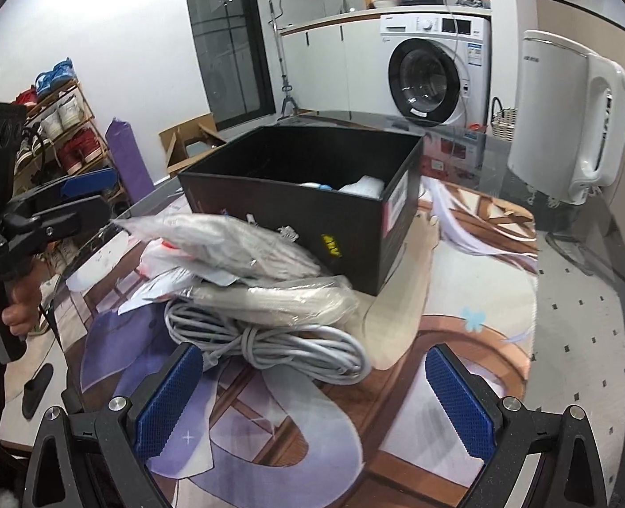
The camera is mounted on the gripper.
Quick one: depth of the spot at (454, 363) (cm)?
8.7 cm or so.
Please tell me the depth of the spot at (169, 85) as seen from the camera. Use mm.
Roughly 1147 mm from the viewpoint.
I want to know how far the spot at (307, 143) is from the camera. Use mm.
Approximately 262 mm.
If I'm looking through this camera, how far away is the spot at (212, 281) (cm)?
About 12.8 cm from the camera.
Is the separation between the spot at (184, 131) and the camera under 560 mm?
no
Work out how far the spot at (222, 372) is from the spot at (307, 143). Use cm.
My estimate is 22.2 cm.
